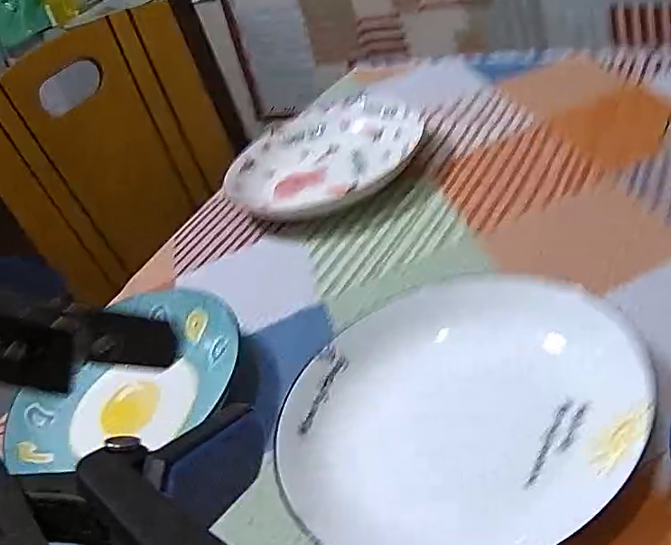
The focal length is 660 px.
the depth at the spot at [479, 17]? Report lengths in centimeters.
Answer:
The camera is 146.2 cm from the spot at [479, 17].
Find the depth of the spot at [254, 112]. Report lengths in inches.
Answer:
Roughly 79.4 in.
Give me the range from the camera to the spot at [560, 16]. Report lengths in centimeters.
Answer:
136.0 cm.
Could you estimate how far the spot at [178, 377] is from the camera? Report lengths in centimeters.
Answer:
About 47.0 cm from the camera.
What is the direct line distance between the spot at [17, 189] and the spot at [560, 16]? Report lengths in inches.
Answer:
It's about 46.2 in.
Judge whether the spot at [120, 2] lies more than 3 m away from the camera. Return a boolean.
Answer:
False
